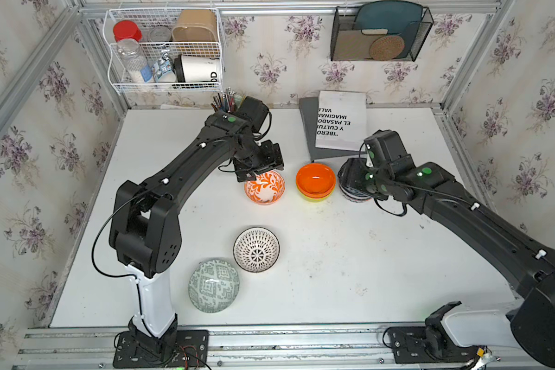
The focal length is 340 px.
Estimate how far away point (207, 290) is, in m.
0.819
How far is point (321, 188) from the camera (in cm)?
95.7
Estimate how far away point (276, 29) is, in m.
1.049
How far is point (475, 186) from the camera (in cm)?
104.6
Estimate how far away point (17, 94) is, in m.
0.711
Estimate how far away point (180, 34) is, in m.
0.913
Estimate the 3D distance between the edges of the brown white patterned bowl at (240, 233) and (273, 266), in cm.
11.6
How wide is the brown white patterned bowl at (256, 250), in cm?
11.4
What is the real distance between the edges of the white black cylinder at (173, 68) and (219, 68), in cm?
12.3
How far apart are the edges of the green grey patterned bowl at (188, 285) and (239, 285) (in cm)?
11.8
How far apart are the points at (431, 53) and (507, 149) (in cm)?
37.4
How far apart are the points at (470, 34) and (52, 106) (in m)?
1.227
